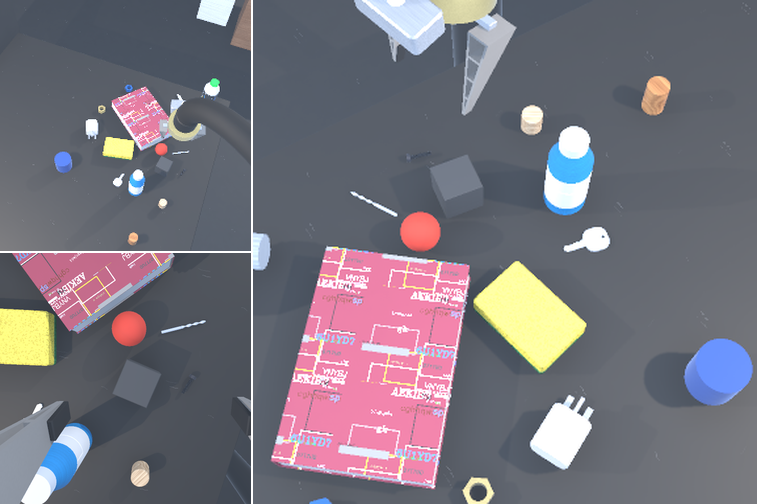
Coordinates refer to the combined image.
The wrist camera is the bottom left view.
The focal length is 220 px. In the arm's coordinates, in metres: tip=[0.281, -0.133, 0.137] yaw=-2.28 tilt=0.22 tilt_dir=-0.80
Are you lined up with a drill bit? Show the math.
Drill bit: pixel (181, 327)
Spot straight below the gripper: (147, 376)
Gap right in the image ≈ 0.047 m
Gap up in the image ≈ 0.062 m
Image right, in the arm's axes = (cos(yaw), sin(yaw)) = (cos(-2.28), sin(-2.28)) = (-0.651, -0.759)
Image up, in the arm's axes = (-sin(yaw), cos(yaw)) = (0.759, -0.651)
Move = gap right * image right + gap up * image up = 0.047 * (-0.651, -0.759) + 0.062 * (0.759, -0.651) = (0.016, -0.076) m
Target = tip + move = (0.281, -0.133) + (0.016, -0.076) = (0.297, -0.209) m
Distance to move = sqrt(0.016^2 + (-0.076)^2) = 0.078 m
Lined up (within 0.02 m)? 0.078 >= 0.02, so no
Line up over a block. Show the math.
Block: pixel (136, 383)
Spot straight below the gripper: (147, 376)
Gap right in the image ≈ -0.013 m
Gap up in the image ≈ -0.007 m
Image right, in the arm's axes = (cos(yaw), sin(yaw)) = (cos(-2.28), sin(-2.28)) = (-0.651, -0.759)
Image up, in the arm's axes = (-sin(yaw), cos(yaw)) = (0.759, -0.651)
Move = gap right * image right + gap up * image up = -0.013 * (-0.651, -0.759) + (-0.007) * (0.759, -0.651) = (0.003, 0.014) m
Target = tip + move = (0.281, -0.133) + (0.003, 0.014) = (0.284, -0.119) m
Distance to move = sqrt(0.003^2 + 0.014^2) = 0.014 m
Lined up before the move (within 0.02 m)? 0.014 < 0.02, so yes
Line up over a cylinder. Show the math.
Cylinder: pixel (140, 473)
Spot straight below the gripper: (147, 376)
Gap right in the image ≈ -0.012 m
Gap up in the image ≈ -0.130 m
Image right, in the arm's axes = (cos(yaw), sin(yaw)) = (cos(-2.28), sin(-2.28)) = (-0.651, -0.759)
Image up, in the arm's axes = (-sin(yaw), cos(yaw)) = (0.759, -0.651)
Move = gap right * image right + gap up * image up = -0.012 * (-0.651, -0.759) + (-0.130) * (0.759, -0.651) = (-0.091, 0.094) m
Target = tip + move = (0.281, -0.133) + (-0.091, 0.094) = (0.190, -0.039) m
Distance to move = sqrt((-0.091)^2 + 0.094^2) = 0.131 m
Lined up before the move (within 0.02 m)? 0.131 >= 0.02, so no
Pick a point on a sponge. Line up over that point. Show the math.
Sponge: pixel (21, 337)
Spot straight below the gripper: (147, 376)
Gap right in the image ≈ -0.151 m
Gap up in the image ≈ 0.050 m
Image right, in the arm's axes = (cos(yaw), sin(yaw)) = (cos(-2.28), sin(-2.28)) = (-0.651, -0.759)
Image up, in the arm's axes = (-sin(yaw), cos(yaw)) = (0.759, -0.651)
Move = gap right * image right + gap up * image up = -0.151 * (-0.651, -0.759) + 0.050 * (0.759, -0.651) = (0.136, 0.082) m
Target = tip + move = (0.281, -0.133) + (0.136, 0.082) = (0.417, -0.051) m
Distance to move = sqrt(0.136^2 + 0.082^2) = 0.159 m
Lined up before the move (within 0.02 m)? 0.159 >= 0.02, so no
